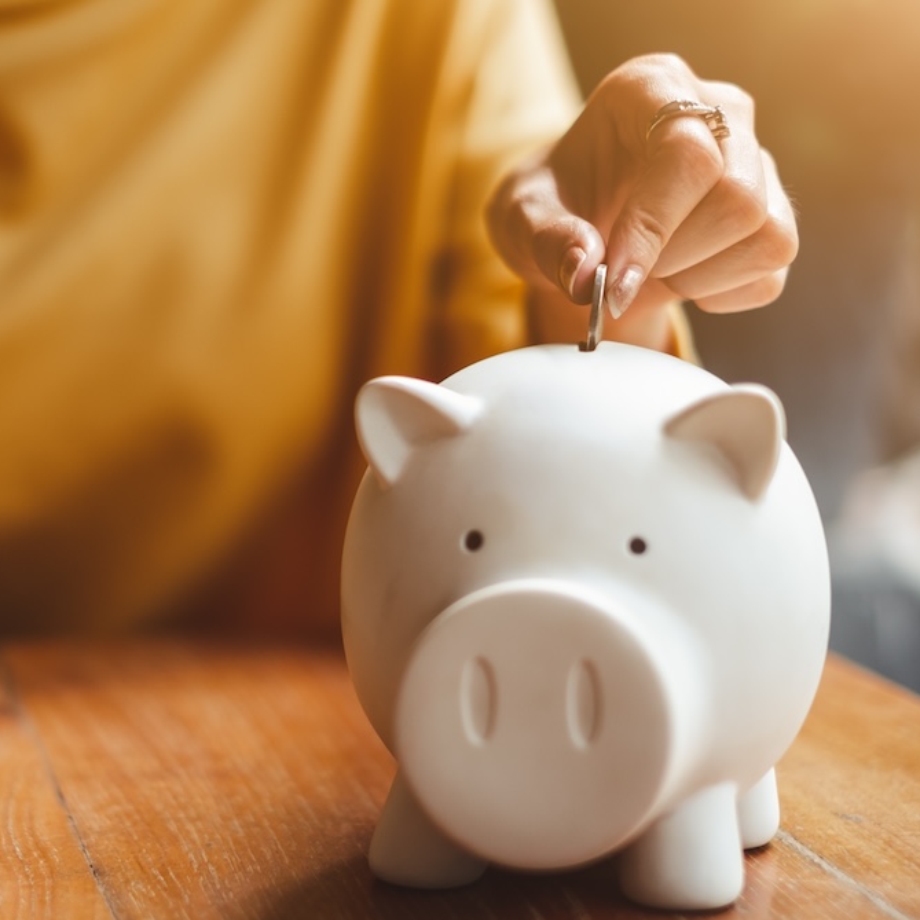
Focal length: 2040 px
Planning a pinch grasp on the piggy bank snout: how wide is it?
For the piggy bank snout, the width is 7.6 cm.

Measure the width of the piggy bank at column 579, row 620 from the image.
From the image, the width of the piggy bank at column 579, row 620 is estimated at 13.5 cm.

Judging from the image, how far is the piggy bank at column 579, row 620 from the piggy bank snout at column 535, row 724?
The segment joining the piggy bank at column 579, row 620 and the piggy bank snout at column 535, row 724 has a length of 3.2 cm.

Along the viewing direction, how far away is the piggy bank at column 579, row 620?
The distance from the camera to the piggy bank at column 579, row 620 is 55.1 cm.

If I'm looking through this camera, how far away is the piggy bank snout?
Along the camera's viewing axis, the piggy bank snout is 55.9 cm out.

